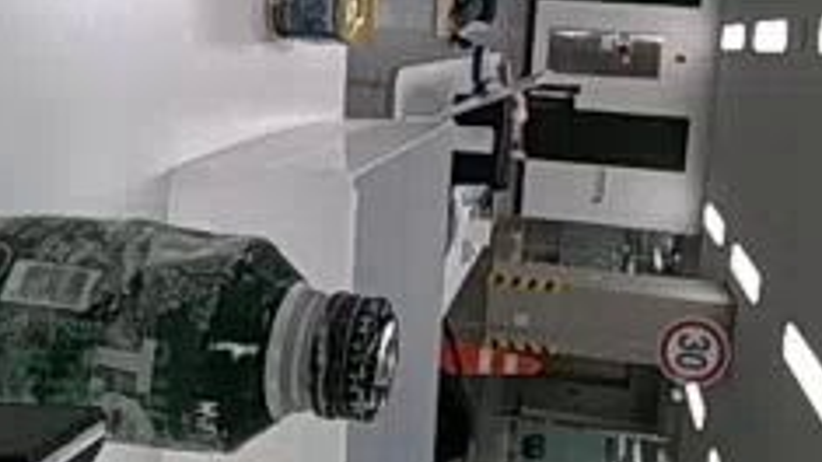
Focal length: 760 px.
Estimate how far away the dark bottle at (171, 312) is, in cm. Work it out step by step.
Physical span ≈ 6.5 cm
Opposite edges: (152, 447), (184, 229)
Apparent span = √((184 - 152)² + (447 - 229)²) = 220 px
Distance from the camera = focal length · physical span / apparent span = 760 · 6.5 / 220 = 22.5 cm
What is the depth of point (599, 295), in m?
8.617
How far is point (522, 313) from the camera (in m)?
8.736
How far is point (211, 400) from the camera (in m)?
0.214
